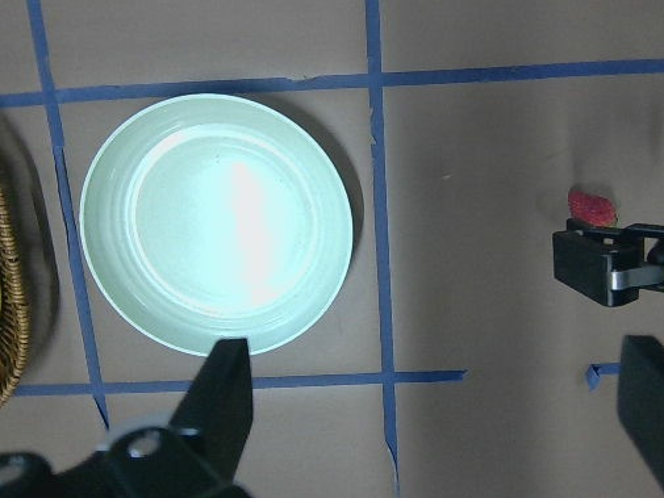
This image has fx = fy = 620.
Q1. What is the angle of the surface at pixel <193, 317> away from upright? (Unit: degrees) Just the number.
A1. 75

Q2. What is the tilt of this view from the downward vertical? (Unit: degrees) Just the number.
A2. 18

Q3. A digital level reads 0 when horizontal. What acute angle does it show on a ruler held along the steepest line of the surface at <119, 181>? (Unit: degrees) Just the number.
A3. 21

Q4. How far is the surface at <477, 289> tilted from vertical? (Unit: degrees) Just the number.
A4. 90

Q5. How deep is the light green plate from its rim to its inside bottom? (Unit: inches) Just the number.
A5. 0.6

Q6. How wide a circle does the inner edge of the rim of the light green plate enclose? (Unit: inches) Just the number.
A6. 7.3

